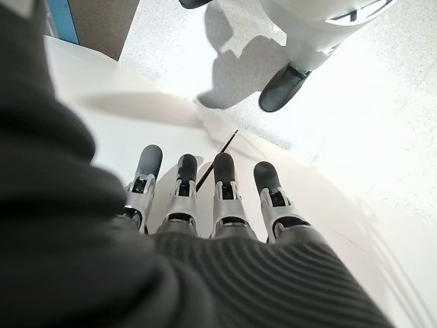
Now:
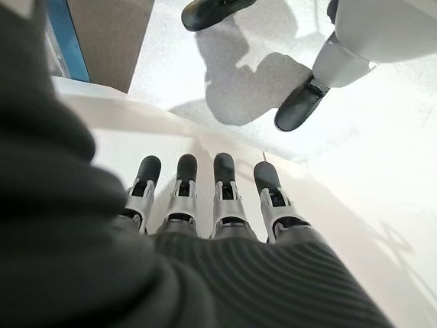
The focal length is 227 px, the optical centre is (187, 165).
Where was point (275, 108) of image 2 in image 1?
[259, 89]
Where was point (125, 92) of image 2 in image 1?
[116, 59]
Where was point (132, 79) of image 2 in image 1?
[124, 47]
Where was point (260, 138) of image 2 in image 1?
[243, 116]
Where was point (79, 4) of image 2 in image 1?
out of view
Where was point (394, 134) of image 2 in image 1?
[368, 122]
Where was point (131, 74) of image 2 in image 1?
[122, 41]
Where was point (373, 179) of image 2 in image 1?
[343, 164]
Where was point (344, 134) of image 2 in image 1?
[322, 118]
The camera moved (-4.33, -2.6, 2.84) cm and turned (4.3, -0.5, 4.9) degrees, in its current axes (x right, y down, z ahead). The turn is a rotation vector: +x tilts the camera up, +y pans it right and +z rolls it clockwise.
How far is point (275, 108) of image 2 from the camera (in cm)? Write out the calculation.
In image 1: (259, 89)
Lens distortion: small
Without the rotation = (259, 89) rotated by (-4.3, 0.5, -4.9) degrees = (254, 102)
Shift in x = 254 - 275 = -21 px
Pixels from centre = 254 - 187 = 67 px
Depth = (focal length * move right - pixels from centre * move ahead) / shift = (227 * (-4.33) - 67 * 2.84) / (-21) = (-982.91 - 190.28) / (-21) = -1173.19 / (-21) = 55.9 cm
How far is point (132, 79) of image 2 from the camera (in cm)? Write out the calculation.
In image 1: (124, 47)
Lens distortion: small
Without the rotation = (124, 47) rotated by (-4.3, 0.5, -4.9) degrees = (119, 74)
Shift in x = 119 - 132 = -13 px
Pixels from centre = 119 - 187 = -68 px
Depth = (focal length * move right - pixels from centre * move ahead) / shift = (227 * (-4.33) - (-68) * 2.84) / (-13) = (-982.91 - (-193.12)) / (-13) = -789.79 / (-13) = 60.8 cm
